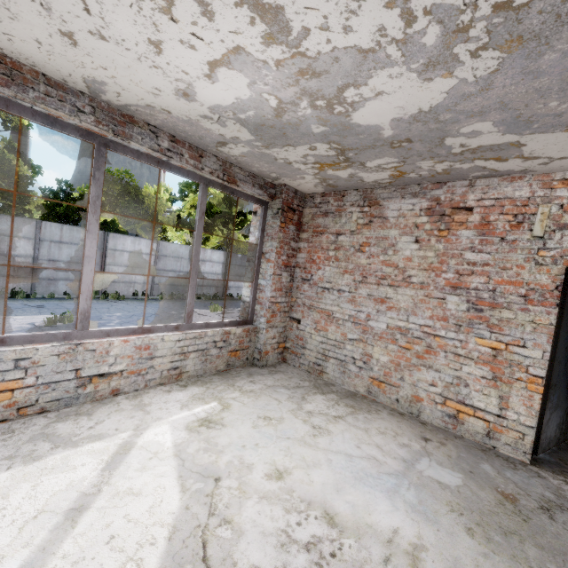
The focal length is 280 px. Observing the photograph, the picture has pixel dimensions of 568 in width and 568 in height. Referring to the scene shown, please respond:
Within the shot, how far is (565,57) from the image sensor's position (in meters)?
1.66

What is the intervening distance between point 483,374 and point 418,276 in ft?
4.61

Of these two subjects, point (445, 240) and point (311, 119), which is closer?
point (311, 119)

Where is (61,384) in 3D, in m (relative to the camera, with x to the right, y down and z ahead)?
(-2.30, 1.04, 2.94)

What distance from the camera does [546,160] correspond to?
9.41ft

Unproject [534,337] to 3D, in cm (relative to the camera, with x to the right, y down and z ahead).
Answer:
(278, 59, 315)

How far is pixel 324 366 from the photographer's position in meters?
4.83

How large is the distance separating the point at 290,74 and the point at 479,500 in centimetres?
383

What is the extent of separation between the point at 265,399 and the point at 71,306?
518 inches

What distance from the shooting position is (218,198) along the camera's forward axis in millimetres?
22875

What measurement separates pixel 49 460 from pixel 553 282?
506 cm

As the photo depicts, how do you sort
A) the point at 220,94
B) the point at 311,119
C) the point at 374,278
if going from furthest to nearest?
1. the point at 374,278
2. the point at 311,119
3. the point at 220,94

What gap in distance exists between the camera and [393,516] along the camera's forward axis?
85.4 inches

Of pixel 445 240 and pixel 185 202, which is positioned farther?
pixel 185 202

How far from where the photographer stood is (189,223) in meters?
21.8

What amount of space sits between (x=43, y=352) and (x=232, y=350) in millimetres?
2441

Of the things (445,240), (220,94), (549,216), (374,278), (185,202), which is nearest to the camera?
(220,94)

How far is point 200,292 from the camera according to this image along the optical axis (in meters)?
20.4

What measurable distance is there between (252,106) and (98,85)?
1421 millimetres

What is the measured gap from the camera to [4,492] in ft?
6.37

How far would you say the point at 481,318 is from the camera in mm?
3463

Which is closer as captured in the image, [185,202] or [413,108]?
[413,108]

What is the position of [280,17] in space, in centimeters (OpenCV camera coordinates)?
(-2, -155, 165)
